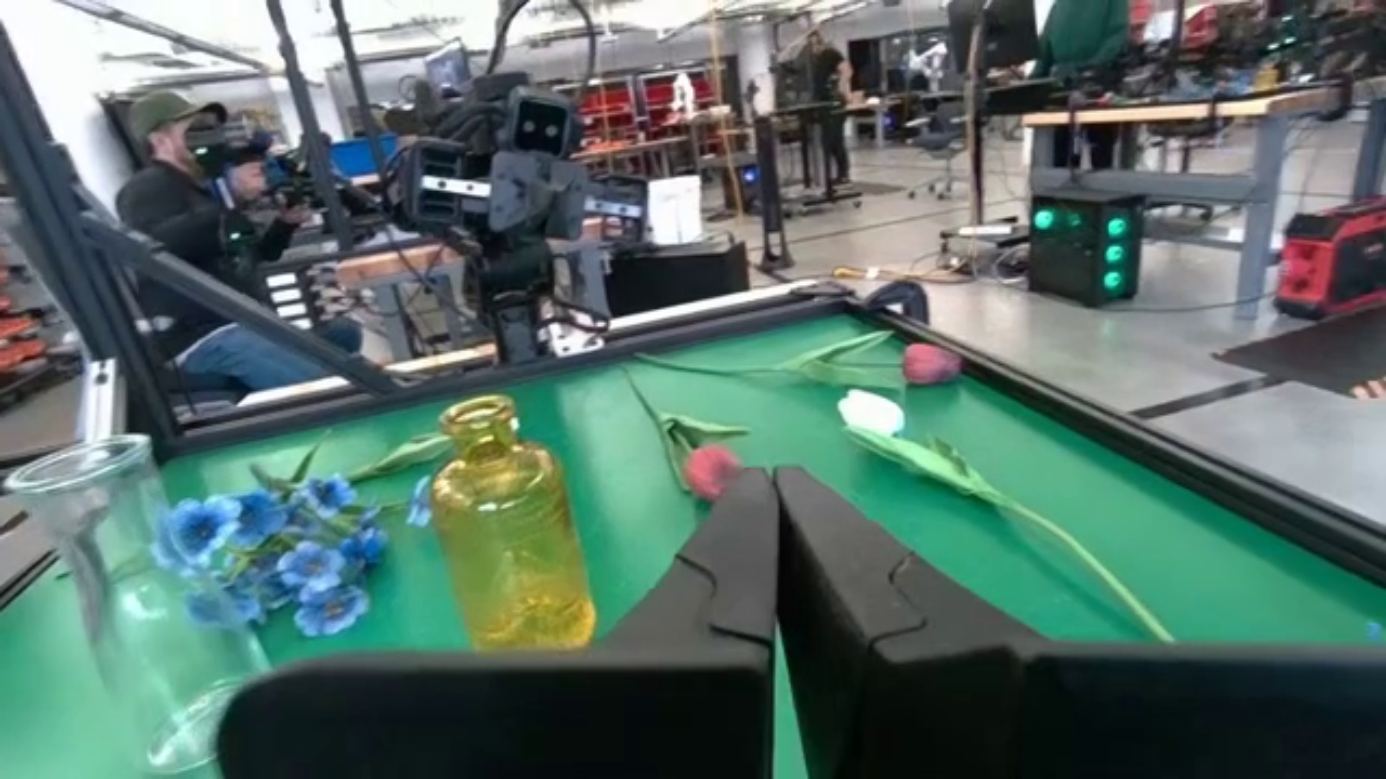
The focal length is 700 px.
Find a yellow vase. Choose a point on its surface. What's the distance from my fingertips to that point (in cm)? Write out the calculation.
Where the fingertips would meet: pixel (756, 505), depth ≈ 10.9 cm
Yellow vase: pixel (503, 520), depth ≈ 24.7 cm
Ahead = object depth - fingertip depth = 24.7 - 10.9 = 13.8 cm
Right of the fingertips ≈ -7.6 cm
Down from the fingertips ≈ 2.9 cm
Straight-line distance = √(ahead² + right² + down²) = √(13.8² + (-7.6)² + 2.9²) = 16.0 cm
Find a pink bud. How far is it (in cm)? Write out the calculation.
Position in the image: (932, 366)
Opposite edges: (904, 364), (960, 364)
Apparent size = 960 - 904 = 56 px
Actual size ≈ 4.6 cm
Depth = focal length × actual size / apparent size = 700 × 4.6 / 56 = 57.5 cm
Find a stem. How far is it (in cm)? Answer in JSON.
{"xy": [1042, 522], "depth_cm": 36.9}
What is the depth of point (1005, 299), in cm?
343.7
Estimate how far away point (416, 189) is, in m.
0.536
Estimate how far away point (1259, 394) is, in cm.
223.2
